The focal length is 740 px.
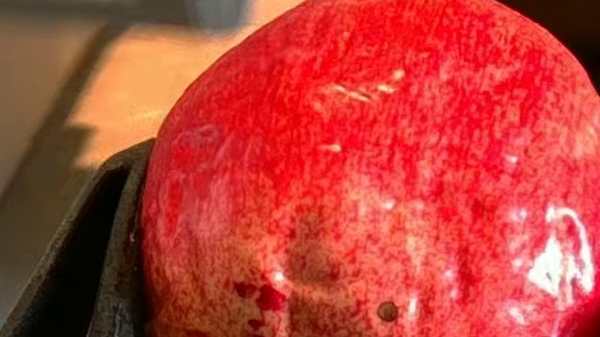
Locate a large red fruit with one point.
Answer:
[383, 234]

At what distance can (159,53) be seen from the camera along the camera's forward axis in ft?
4.953

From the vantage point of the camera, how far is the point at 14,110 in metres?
1.248

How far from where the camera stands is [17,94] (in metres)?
1.250

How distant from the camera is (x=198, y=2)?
13.87 inches

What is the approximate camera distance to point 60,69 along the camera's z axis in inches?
54.18
